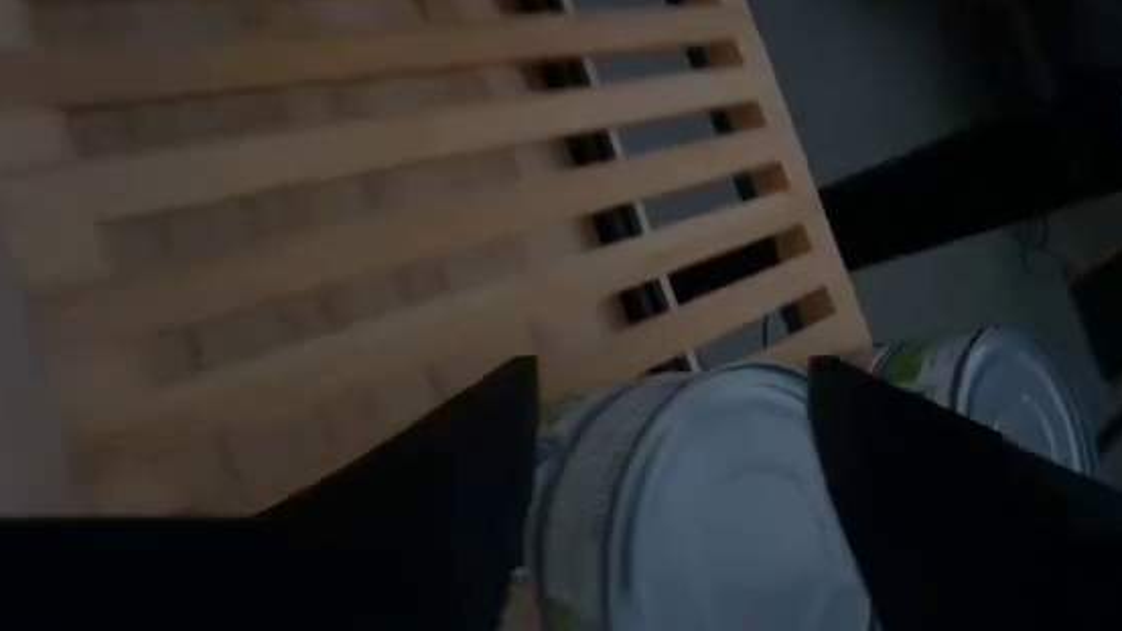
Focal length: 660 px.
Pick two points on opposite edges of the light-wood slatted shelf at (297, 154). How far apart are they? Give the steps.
True size ≈ 25.6 cm
Opposite edges: (4, 235), (756, 29)
Apparent size = √((756 − 4)² + (235 − 29)²) = 780 px
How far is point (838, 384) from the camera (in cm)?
9.4
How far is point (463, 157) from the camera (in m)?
0.20
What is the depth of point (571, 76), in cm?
23.9
